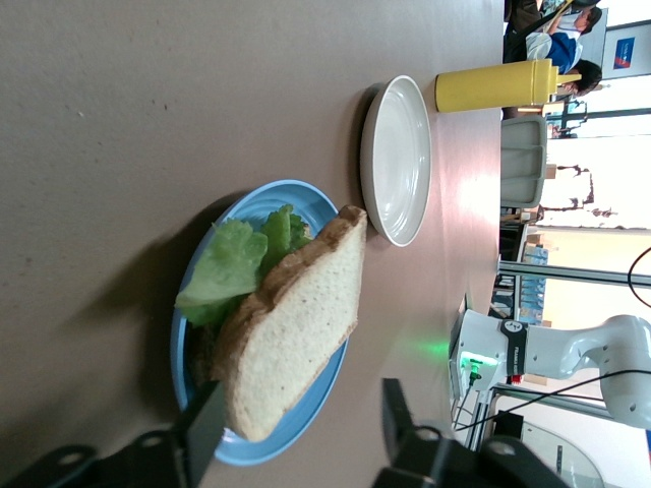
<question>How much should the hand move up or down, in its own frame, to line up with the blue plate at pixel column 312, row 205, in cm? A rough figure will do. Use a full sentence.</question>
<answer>The up/down offset of the blue plate at pixel column 312, row 205 from the tool axis, in the end effector's frame, is 8 cm up.</answer>
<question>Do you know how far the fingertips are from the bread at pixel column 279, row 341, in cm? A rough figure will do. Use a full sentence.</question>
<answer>From the fingertips, the distance to the bread at pixel column 279, row 341 comes to 6 cm.</answer>
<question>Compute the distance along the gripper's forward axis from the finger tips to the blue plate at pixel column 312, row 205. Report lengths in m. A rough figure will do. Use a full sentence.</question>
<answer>For the fingertips to be even with the blue plate at pixel column 312, row 205, the arm must advance 0.16 m.</answer>
